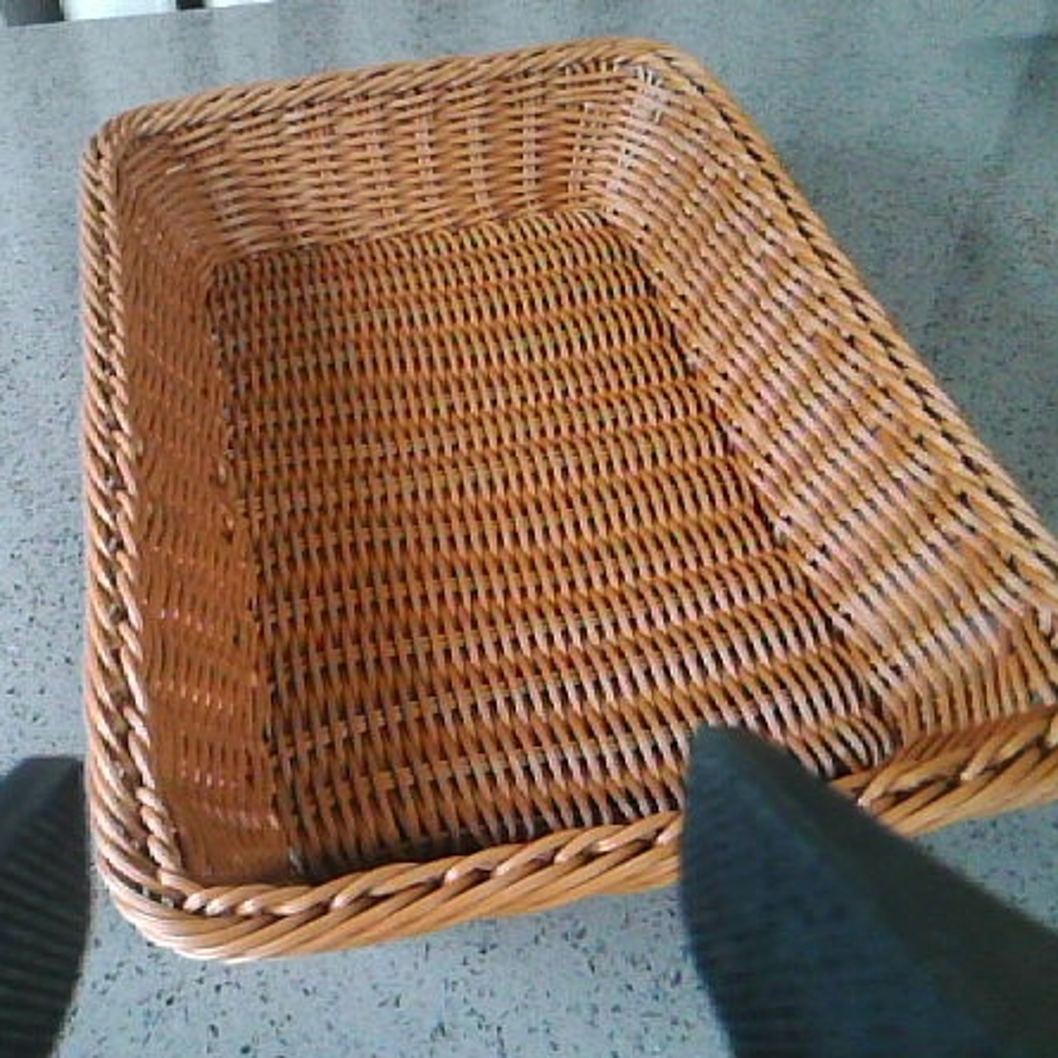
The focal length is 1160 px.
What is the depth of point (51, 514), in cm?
40.2
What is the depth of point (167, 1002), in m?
0.29
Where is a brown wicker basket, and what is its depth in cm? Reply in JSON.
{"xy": [517, 450], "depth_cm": 39.8}
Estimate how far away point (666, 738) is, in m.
0.32
